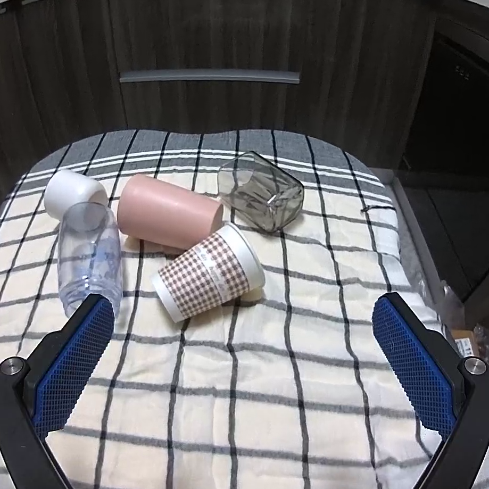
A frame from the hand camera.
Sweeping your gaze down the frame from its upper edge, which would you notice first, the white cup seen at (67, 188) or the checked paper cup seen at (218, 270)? The white cup.
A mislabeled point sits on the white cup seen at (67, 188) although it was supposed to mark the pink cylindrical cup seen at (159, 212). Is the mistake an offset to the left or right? Left.
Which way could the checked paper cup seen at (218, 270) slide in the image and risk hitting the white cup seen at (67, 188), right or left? Left.
